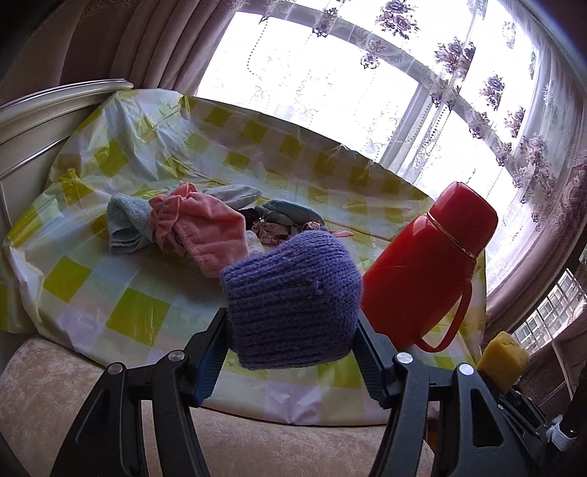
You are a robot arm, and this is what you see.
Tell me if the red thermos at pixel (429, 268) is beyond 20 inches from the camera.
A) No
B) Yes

A) No

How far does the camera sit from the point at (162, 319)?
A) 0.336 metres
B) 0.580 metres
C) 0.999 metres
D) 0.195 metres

D) 0.195 metres

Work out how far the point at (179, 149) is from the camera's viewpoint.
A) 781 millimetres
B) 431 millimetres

B) 431 millimetres

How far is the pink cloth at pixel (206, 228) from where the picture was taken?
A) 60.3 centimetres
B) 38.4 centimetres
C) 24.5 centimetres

C) 24.5 centimetres

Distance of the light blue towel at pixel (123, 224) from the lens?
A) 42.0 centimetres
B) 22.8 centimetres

B) 22.8 centimetres

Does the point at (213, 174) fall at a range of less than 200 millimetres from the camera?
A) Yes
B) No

B) No

